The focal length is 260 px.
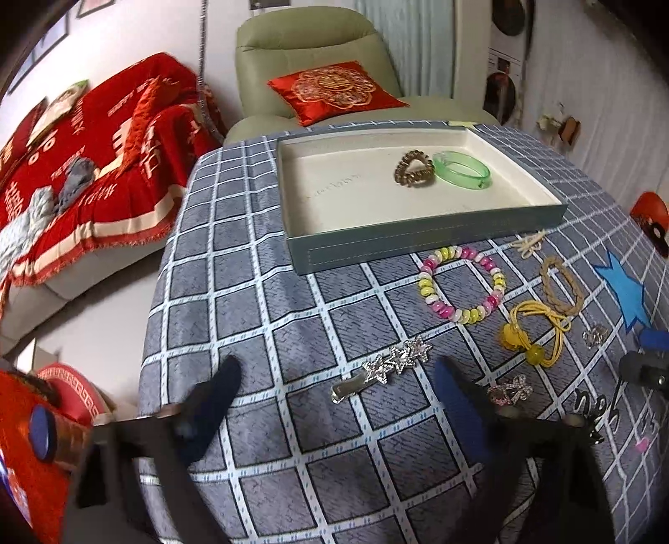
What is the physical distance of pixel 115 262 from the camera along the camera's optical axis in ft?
2.489

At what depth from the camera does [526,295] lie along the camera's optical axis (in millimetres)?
159

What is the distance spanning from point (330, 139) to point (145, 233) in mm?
770

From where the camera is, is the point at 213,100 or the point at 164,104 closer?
the point at 164,104

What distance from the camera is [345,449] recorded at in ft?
0.367

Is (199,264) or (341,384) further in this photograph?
(199,264)

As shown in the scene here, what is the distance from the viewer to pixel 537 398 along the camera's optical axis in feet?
0.369

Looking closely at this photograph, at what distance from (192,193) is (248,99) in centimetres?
93.1

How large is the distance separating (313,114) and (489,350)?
86.6cm

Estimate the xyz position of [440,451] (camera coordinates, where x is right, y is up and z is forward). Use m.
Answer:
(0.053, -0.085, 0.105)

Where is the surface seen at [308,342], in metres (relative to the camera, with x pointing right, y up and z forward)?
(-0.017, -0.034, 0.151)

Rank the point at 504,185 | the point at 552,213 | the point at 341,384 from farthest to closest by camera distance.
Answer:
1. the point at 504,185
2. the point at 552,213
3. the point at 341,384

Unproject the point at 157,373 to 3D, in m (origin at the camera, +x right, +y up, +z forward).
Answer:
(-0.121, -0.058, 0.136)

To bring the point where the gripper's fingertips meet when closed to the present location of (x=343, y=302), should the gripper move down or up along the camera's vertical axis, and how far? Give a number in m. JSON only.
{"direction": "up", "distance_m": 0.024}

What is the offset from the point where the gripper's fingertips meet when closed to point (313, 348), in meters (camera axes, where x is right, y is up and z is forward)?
(-0.014, -0.002, 0.018)

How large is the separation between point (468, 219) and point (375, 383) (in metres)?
0.134

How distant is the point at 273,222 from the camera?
0.737ft

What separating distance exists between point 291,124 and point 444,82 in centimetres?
85.5

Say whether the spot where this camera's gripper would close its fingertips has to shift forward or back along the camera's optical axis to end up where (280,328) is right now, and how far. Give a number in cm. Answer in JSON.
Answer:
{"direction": "forward", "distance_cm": 2.8}

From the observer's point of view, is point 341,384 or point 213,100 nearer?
point 341,384

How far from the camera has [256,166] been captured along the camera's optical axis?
30.8cm

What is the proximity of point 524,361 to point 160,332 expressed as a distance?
0.252 m

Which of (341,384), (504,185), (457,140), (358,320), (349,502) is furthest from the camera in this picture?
(457,140)

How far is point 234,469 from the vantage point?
10.5 cm

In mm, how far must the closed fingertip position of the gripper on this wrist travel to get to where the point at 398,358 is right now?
36

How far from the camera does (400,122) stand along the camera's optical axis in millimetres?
407

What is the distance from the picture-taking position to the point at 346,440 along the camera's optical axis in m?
0.115
